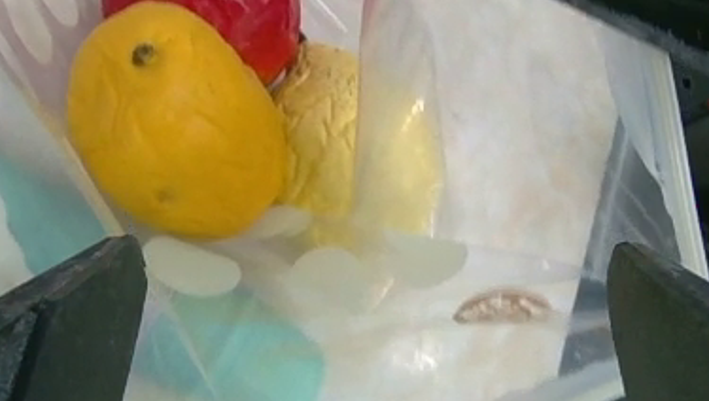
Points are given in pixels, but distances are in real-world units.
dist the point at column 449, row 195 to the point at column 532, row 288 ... 5.6 centimetres
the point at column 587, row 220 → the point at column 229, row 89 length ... 23.0 centimetres
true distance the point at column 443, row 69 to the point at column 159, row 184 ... 19.5 centimetres
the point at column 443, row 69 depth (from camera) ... 39.1 centimetres
